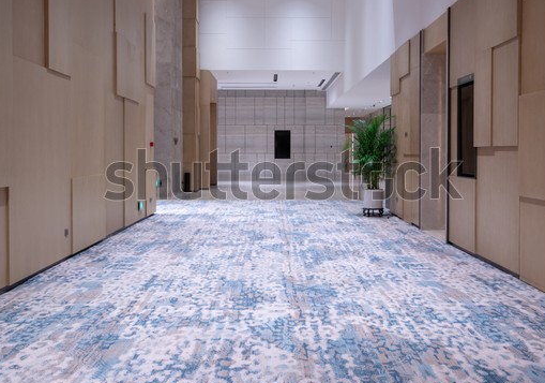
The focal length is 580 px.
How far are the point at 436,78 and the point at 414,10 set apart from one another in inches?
55.2

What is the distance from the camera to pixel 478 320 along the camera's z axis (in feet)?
14.2

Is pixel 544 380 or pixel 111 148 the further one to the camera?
pixel 111 148

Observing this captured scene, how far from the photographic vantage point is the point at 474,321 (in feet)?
14.1

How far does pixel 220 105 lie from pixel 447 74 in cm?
2013

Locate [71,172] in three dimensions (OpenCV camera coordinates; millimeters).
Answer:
(-2362, -227, 6853)

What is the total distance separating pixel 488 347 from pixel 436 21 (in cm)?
608

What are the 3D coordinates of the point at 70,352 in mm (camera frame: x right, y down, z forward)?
(-1258, 998, 3642)

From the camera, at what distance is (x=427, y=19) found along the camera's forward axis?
29.9ft

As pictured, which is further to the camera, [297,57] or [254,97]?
[254,97]

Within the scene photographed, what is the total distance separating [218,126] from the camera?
1084 inches

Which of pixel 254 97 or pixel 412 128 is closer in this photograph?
pixel 412 128

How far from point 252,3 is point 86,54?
38.7 ft

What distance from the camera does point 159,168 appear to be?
1508 cm

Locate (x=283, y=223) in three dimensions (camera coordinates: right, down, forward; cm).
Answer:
(19, 57, 1029)

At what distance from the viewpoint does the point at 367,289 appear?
534cm

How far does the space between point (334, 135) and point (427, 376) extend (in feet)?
81.9

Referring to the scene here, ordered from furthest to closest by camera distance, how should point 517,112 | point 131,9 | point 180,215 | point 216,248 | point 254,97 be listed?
1. point 254,97
2. point 180,215
3. point 131,9
4. point 216,248
5. point 517,112

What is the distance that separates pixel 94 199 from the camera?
772 cm

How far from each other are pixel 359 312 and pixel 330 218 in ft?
21.9

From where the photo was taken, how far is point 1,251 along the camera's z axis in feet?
16.9

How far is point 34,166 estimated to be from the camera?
578 centimetres

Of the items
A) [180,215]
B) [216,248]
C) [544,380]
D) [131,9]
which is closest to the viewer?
[544,380]
